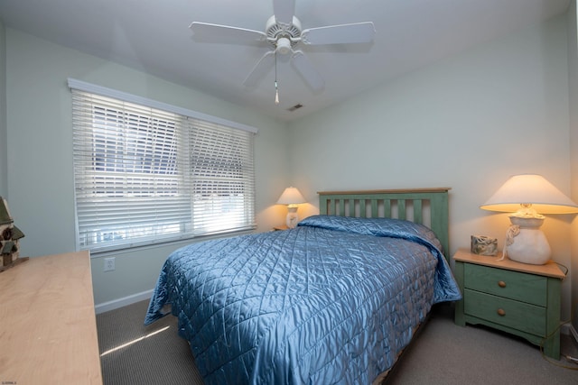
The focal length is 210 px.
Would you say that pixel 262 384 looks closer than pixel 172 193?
Yes

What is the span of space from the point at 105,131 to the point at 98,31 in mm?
810

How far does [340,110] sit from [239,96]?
1.37 meters

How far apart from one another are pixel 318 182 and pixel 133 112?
2.39m

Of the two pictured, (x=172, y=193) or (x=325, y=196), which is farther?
(x=325, y=196)

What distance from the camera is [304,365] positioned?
667 millimetres

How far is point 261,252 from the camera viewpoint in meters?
1.51

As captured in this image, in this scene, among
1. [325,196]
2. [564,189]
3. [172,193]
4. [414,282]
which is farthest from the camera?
[325,196]

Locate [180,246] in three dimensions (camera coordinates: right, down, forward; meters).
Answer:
(-1.28, 0.64, 2.49)

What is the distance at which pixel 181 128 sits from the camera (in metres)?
2.48

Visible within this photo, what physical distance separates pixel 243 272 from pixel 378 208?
76.6 inches

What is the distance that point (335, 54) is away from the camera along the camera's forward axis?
1.96 metres

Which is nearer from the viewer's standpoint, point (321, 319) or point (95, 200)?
point (321, 319)

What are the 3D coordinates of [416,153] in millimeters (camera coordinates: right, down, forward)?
(1371, -417, 2271)

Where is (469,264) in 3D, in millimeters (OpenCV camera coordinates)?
(1400, 562, 1646)

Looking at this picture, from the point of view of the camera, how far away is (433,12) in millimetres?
1545

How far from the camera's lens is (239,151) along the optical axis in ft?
9.87

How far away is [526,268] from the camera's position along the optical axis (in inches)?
56.6

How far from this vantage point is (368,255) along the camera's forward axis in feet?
4.43

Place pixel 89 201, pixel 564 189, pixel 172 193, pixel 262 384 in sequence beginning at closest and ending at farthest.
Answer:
1. pixel 262 384
2. pixel 564 189
3. pixel 89 201
4. pixel 172 193

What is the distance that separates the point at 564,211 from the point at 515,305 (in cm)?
74

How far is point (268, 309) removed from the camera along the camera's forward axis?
787 mm

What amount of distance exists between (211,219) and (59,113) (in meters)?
1.69
